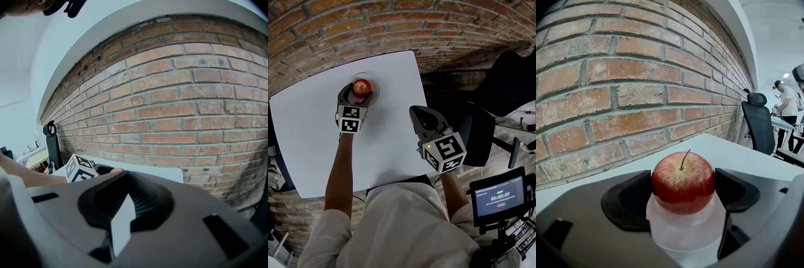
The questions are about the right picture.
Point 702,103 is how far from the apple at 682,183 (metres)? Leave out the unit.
0.302
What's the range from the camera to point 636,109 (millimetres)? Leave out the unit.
178
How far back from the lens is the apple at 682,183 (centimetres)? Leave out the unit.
7.9
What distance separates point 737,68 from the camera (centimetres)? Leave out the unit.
43.3
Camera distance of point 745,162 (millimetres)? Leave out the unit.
156
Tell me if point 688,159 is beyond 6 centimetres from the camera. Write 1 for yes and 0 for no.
1
